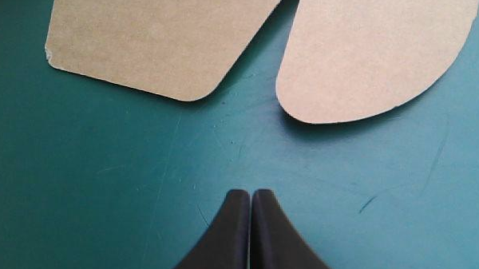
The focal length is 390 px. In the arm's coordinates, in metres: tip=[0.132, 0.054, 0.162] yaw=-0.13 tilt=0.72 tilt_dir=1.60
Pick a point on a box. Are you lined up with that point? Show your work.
Box: at (374, 29)
Spot straight below the gripper: (268, 233)
Offset right in the image ≈ 0.059 m
Offset up in the image ≈ 0.107 m
Image right, in the arm's axes = (cos(yaw), sin(yaw)) = (cos(-0.13), sin(-0.13)) = (0.992, -0.130)
Image up, in the arm's axes = (-sin(yaw), cos(yaw)) = (0.130, 0.992)
Move = offset right × image right + offset up × image up = 0.059 × (0.992, -0.130) + 0.107 × (0.130, 0.992) = (0.072, 0.098) m
New position = tip + move = (0.132, 0.054) + (0.072, 0.098) = (0.204, 0.152) m
Length of the move = √(0.072² + 0.098²) = 0.122 m
Lined up (within 0.02 m)? 0.122 ≥ 0.02, so no
